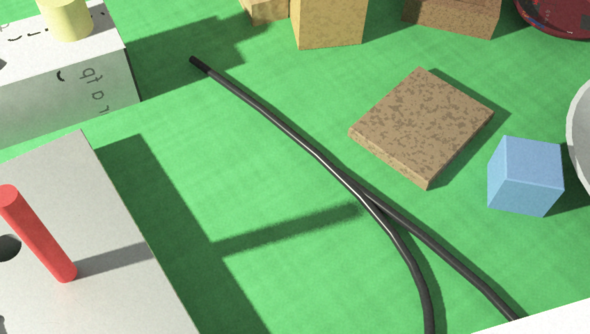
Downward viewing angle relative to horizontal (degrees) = 55°
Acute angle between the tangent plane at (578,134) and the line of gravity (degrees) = 58°
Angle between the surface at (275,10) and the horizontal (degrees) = 90°
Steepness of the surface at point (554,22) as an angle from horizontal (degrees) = 0°
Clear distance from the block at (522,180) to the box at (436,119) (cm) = 1.5 cm
